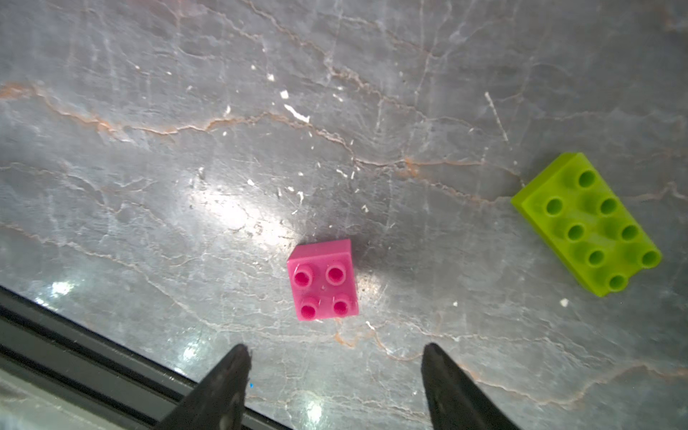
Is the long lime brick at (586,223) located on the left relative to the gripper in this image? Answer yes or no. No.
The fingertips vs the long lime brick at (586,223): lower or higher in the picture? In the picture, the fingertips appear lower than the long lime brick at (586,223).
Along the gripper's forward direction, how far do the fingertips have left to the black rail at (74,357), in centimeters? Around 3.9 centimeters forward.
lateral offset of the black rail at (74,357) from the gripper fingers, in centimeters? Roughly 17.6 centimeters left.
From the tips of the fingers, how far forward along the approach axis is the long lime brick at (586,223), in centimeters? Around 3.5 centimeters forward.
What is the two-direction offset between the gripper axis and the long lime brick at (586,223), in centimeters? You'd move 11.4 centimeters right and 3.5 centimeters up.
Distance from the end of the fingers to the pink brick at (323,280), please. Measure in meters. Around 0.031 meters, I'd say.
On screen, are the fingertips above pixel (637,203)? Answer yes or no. No.
